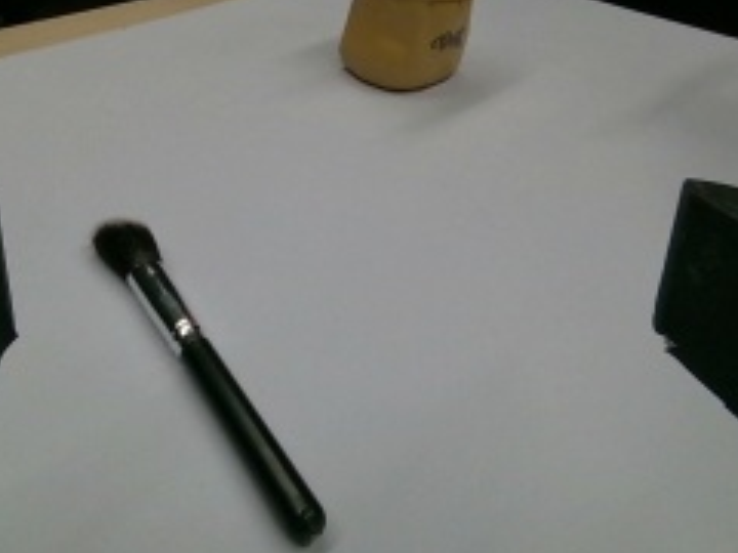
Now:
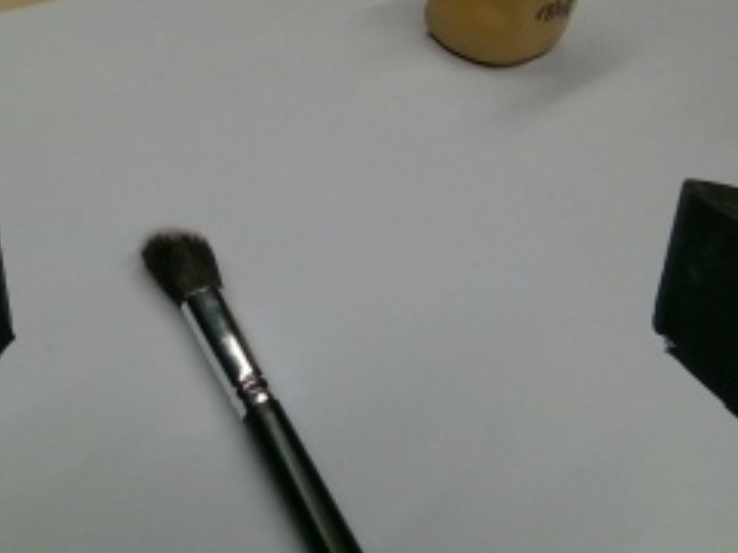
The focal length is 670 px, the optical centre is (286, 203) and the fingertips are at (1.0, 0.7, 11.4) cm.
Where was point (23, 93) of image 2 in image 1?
out of view
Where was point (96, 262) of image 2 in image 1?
[52, 253]
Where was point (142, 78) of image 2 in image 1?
[91, 111]
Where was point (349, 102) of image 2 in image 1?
[273, 124]
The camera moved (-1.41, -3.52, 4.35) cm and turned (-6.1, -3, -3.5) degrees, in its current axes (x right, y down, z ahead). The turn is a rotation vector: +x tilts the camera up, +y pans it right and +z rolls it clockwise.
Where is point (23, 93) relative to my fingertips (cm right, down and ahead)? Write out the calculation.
Same point in image 1: out of view, so can't triangulate
Estimated depth ≈ 30.3 cm
Right of the camera = (x − centre x) × depth / focal length = (23 − 286) × 30.3 / 670 = -11.9 cm
Down from the camera = (y − centre y) × depth / focal length = (93 − 203) × 30.3 / 670 = -5.0 cm
Offset = (right, down, depth) − fingertips = (-11.9, -5.0, 30.3) − (1.0, 0.7, 11.4) = (-12.9, -5.7, 18.9) cm
Between the fingers? no
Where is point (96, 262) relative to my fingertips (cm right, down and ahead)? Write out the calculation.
Same point in image 1: (52, 253)
Lens distortion: small
Without the rotation = (52, 253) rotated by (6.1, 3, 3.5) degrees = (91, 168)
Parallax in y = 168 − 262 = -94 px
Pixels from centre = 168 − 203 = -35 px
Depth = (focal length × move down − pixels from centre × move ahead) / parallax = (670 × (-3.52) − (-35) × 4.35) / (-94) = (-2358.4 − (-152.25)) / (-94) = -2206.15 / (-94) = 23.5 cm
Right of the camera = (x − centre x) × depth / focal length = (96 − 286) × 23.5 / 670 = -6.7 cm
Down from the camera = (y − centre y) × depth / focal length = (262 − 203) × 23.5 / 670 = 2.1 cm
Offset = (right, down, depth) − fingertips = (-6.7, 2.1, 23.5) − (1.0, 0.7, 11.4) = (-7.7, 1.4, 12.1) cm
Between the fingers? no
